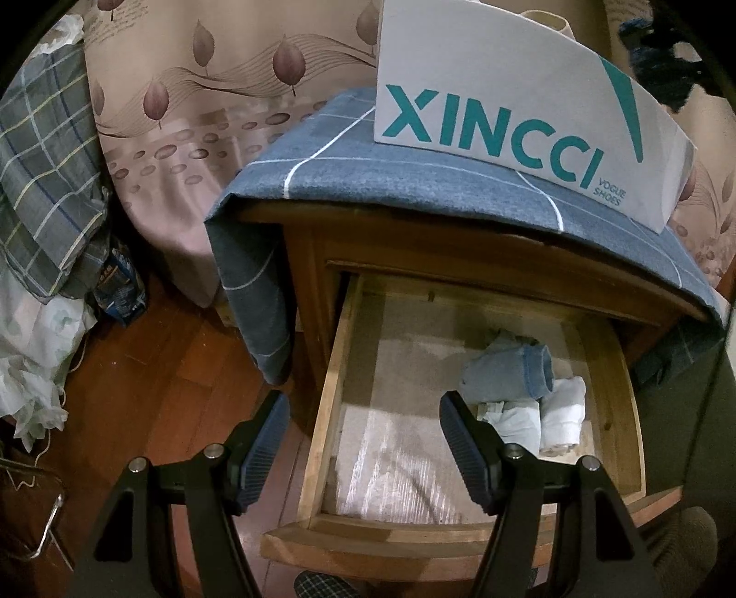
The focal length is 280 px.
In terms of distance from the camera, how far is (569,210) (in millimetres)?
109

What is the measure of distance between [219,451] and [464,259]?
0.581 ft

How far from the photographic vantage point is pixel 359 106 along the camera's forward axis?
0.25 meters

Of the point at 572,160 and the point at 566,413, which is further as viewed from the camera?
the point at 566,413

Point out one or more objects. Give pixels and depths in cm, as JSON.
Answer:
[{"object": "white XINCCI shoe box", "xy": [506, 115], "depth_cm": 12.7}, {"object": "wooden drawer", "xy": [331, 382], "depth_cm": 22.4}, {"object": "blue checked cloth", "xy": [368, 175], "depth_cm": 11.2}, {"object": "wooden floor", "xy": [152, 368], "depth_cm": 55.1}]

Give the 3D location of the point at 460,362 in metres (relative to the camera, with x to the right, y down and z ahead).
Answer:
(0.113, 0.054, 0.314)

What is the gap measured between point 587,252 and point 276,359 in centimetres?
31.6

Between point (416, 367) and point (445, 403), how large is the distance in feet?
0.67

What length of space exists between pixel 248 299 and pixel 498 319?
30.9cm

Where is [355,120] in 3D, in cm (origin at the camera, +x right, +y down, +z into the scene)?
(-0.6, -16.9, 20.2)

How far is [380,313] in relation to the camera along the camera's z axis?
0.35 m

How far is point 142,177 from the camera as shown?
1.270 feet

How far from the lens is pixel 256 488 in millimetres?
71

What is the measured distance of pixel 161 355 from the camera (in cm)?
57.6

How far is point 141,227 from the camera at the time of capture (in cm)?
44.0

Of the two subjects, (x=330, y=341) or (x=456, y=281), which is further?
(x=330, y=341)

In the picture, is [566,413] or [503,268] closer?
[503,268]

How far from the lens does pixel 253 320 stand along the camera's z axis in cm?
23.9
